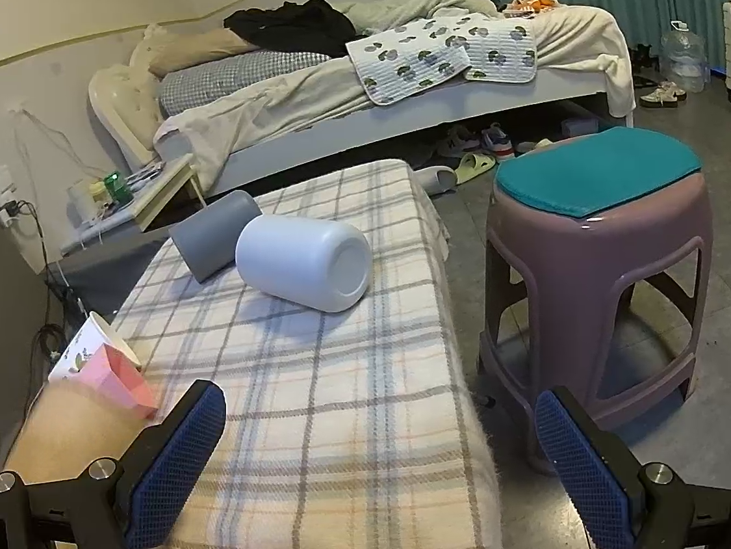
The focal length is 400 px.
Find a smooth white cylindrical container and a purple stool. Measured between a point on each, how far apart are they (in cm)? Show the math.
Smooth white cylindrical container: at (311, 263), depth ≈ 28.3 cm
Purple stool: at (578, 268), depth ≈ 42.2 cm
Gap across the image ≈ 27.6 cm
Depth gap = 42.2 − 28.3 = 13.9 cm
Total distance = √(gap across the image² + depth gap²) = √(27.6² + 13.9²) = 30.9 cm
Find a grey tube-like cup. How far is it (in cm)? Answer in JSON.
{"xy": [206, 239], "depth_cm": 40.3}
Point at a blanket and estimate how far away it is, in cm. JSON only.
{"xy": [336, 539], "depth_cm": 17.1}
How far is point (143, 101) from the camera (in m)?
1.44
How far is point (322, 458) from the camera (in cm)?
21.4
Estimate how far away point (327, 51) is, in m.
1.42
